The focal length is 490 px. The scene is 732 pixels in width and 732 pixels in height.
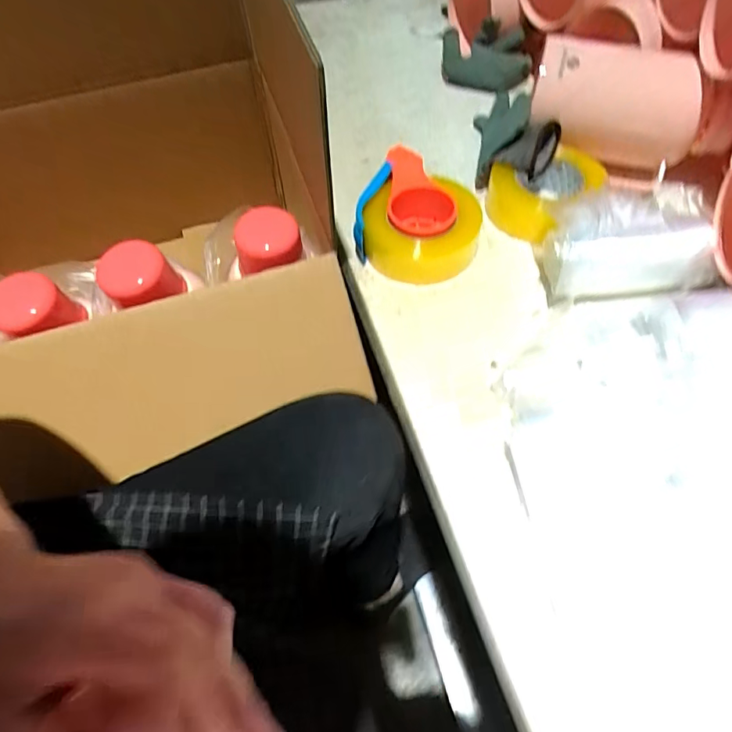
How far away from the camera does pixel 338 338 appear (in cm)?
51.1

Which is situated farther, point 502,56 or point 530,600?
point 502,56

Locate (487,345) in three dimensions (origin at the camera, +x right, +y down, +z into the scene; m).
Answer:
(0.125, -0.021, 0.507)

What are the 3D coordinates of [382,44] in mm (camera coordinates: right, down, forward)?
(25, -481, 735)

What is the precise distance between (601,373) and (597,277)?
0.324ft

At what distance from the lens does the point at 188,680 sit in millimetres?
197

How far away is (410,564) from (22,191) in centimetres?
106.3

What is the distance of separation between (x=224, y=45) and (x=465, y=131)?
0.32 meters

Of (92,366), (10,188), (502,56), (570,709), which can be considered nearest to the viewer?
(570,709)

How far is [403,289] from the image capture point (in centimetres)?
55.0

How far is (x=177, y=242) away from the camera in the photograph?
0.89m

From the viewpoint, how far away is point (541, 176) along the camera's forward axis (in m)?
0.61

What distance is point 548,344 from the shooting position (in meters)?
0.50

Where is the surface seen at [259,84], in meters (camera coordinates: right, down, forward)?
(-0.137, -0.362, 0.632)

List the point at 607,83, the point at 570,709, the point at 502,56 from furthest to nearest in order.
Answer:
the point at 502,56
the point at 607,83
the point at 570,709

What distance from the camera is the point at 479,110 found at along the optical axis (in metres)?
0.68

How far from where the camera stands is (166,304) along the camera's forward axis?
1.638 feet

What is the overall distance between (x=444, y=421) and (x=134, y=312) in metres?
0.33

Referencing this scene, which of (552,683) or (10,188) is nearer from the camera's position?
(552,683)

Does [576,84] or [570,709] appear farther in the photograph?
[576,84]

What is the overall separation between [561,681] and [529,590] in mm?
62

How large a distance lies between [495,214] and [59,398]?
55.2 centimetres

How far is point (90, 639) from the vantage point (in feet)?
0.63
